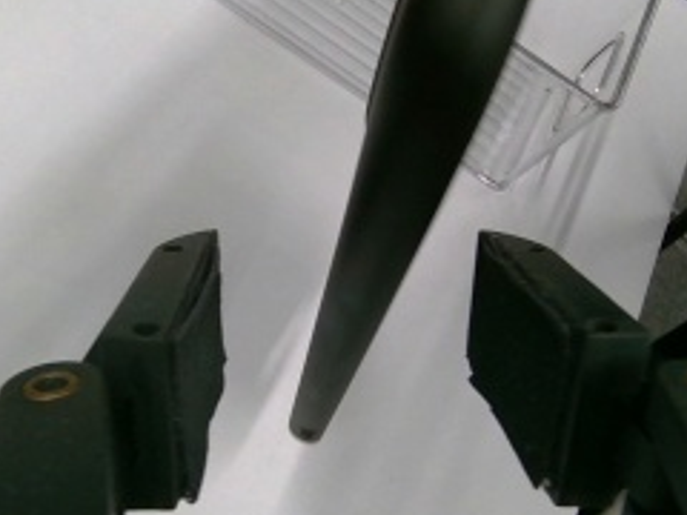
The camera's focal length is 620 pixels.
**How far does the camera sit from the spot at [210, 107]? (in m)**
I'd say 0.277 m.

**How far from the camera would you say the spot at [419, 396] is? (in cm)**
Maybe 25.9 cm.

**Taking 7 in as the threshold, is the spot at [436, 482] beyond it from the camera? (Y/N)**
Y.

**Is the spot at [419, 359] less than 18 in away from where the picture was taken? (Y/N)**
Y.

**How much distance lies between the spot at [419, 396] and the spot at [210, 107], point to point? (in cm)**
I get 15.5 cm.

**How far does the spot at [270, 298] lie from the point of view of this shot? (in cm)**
It's 25.2 cm away.

